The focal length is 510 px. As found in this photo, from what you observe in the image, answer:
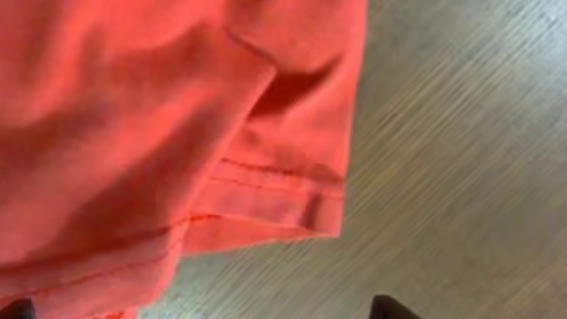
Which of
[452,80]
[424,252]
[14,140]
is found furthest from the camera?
[424,252]

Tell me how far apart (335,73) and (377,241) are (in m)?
0.065

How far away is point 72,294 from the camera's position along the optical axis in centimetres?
15.8

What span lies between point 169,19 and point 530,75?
0.117 m

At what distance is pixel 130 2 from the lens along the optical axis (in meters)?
0.131

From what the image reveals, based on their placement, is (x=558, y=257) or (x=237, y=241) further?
(x=558, y=257)

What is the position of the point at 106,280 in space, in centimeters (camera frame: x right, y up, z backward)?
(-5.8, -4.0, -16.0)

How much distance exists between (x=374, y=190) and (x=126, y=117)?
0.282 feet

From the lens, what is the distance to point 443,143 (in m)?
0.177

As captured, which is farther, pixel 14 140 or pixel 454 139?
pixel 454 139

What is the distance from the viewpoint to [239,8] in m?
0.140

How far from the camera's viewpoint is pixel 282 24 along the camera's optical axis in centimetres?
14.5

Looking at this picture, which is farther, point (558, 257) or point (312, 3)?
point (558, 257)

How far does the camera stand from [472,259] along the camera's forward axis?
0.202 meters

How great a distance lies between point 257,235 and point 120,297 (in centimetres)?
5.0

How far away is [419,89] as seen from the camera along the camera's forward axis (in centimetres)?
16.6

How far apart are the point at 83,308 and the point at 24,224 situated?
0.036 m

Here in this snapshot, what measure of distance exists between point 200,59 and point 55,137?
0.048m

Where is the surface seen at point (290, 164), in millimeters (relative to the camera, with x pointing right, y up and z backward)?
(2, -1, -164)

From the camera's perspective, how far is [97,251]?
156mm

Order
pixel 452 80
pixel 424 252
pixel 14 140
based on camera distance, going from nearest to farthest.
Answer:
pixel 14 140 → pixel 452 80 → pixel 424 252

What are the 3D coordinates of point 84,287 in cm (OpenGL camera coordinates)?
(-6.5, -4.2, -15.8)

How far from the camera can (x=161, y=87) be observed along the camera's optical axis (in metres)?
0.143
